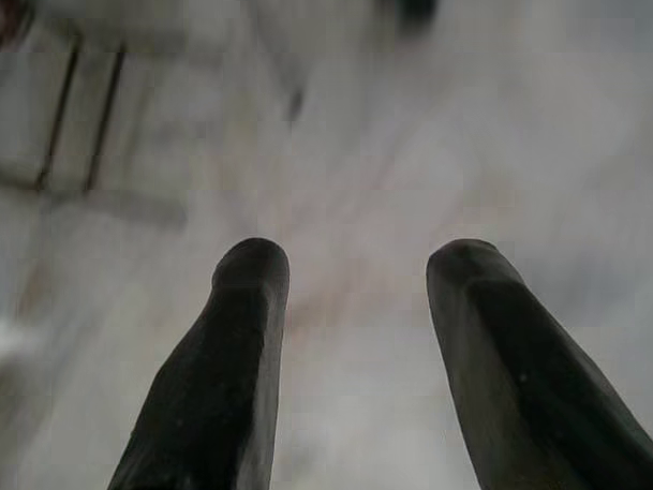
**What distance is the spot at pixel column 216, row 109 from the camera at? Roughly is fine. Say it as you would aloud.**
Nine hundred forty-six millimetres

**How much further away from here is the spot at pixel column 189, row 33 than the spot at pixel column 277, row 186? Roughly is fine. Say it as you would aloud.**
One hundred eighty-nine millimetres

**Which one is closer up, the spot at pixel column 340, row 120 or the spot at pixel column 210, row 40?**
The spot at pixel column 340, row 120

**Along the viewing direction, how far away is the spot at pixel column 222, row 168? Roughly is fine. Say it as you would aloud.**
Nine hundred nine millimetres

**Tell me the distance between the camera and the spot at pixel column 272, row 75. Roughly is fine. Say it as you would aloud.**
Eight hundred eighty-six millimetres

